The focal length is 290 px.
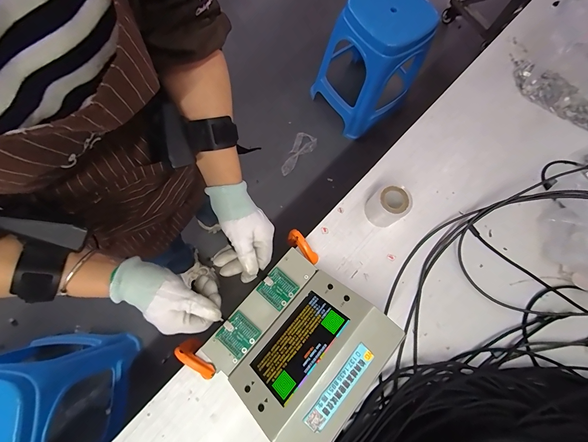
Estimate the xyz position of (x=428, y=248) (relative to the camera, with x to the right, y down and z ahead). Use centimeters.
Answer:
(20.0, 4.1, 43.0)

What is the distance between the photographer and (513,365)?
390mm

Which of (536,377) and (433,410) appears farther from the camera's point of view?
(536,377)

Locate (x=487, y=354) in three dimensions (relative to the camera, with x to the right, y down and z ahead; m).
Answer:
(0.262, 0.181, 0.391)

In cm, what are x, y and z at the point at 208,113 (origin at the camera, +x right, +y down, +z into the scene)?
(-9.7, -12.2, 32.8)

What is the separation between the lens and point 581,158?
486 millimetres

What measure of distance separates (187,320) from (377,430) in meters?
0.258

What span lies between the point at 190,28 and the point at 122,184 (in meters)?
0.223

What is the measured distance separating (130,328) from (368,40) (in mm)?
1284

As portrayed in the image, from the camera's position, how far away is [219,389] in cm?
35.9

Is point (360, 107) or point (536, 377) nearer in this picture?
point (536, 377)

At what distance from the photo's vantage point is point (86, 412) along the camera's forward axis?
94.0 centimetres

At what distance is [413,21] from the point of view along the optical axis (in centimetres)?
96.8

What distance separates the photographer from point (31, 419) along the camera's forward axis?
61.1 cm

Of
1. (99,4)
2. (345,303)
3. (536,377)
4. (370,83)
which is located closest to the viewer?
(99,4)

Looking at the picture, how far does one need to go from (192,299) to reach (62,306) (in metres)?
0.997

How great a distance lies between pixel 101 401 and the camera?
96.9cm

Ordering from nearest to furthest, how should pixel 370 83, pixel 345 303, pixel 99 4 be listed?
1. pixel 99 4
2. pixel 345 303
3. pixel 370 83

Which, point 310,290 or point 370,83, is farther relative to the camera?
point 370,83

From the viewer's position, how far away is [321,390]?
29.4 cm

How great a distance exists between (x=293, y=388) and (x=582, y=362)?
0.402 metres

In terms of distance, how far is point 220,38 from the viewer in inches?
11.38

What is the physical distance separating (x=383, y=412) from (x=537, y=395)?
0.614 feet
